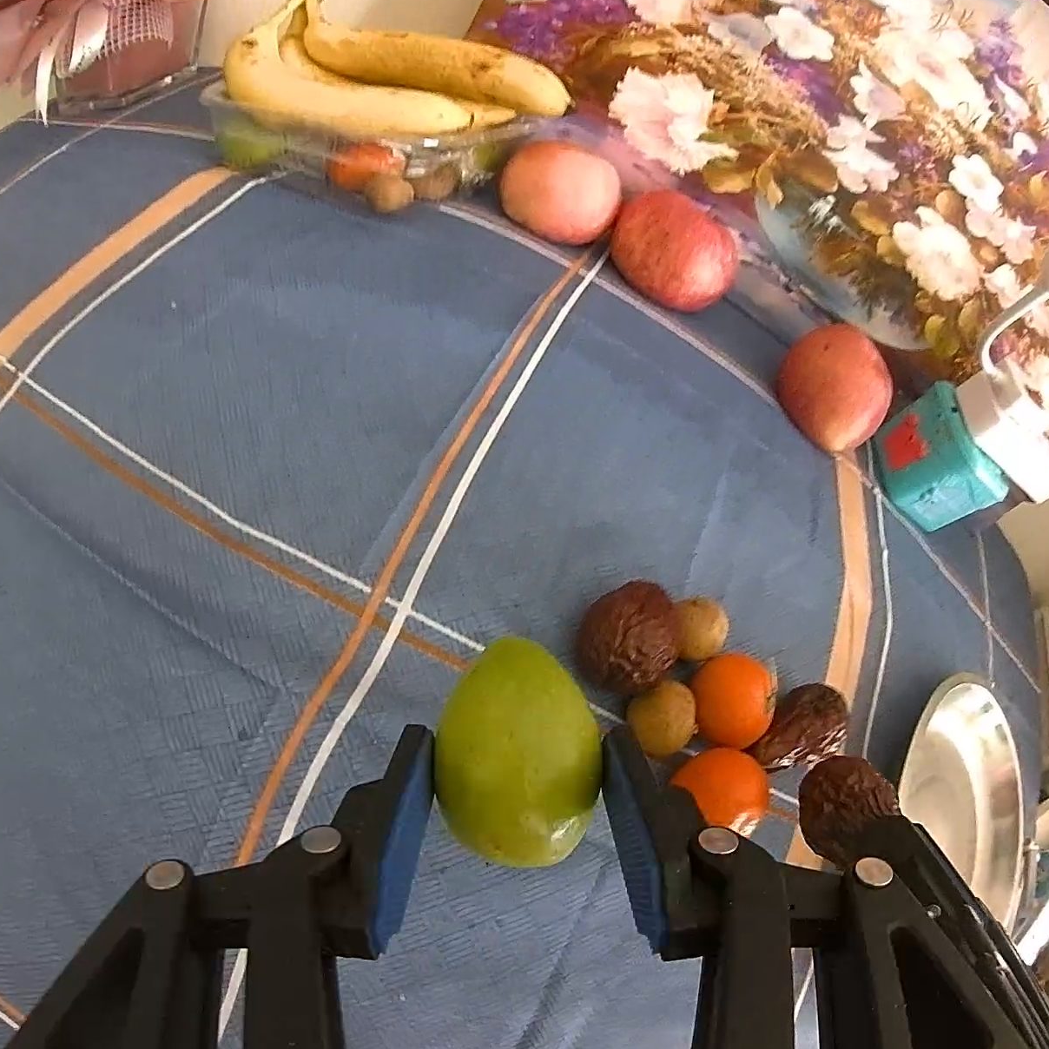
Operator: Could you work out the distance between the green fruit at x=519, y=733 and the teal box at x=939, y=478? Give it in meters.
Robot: 0.337 meters.
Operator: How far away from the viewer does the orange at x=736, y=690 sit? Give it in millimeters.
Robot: 170 millimeters.
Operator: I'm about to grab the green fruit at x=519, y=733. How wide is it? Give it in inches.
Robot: 1.4 inches.
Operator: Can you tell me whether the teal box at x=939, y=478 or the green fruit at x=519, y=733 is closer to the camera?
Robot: The green fruit.
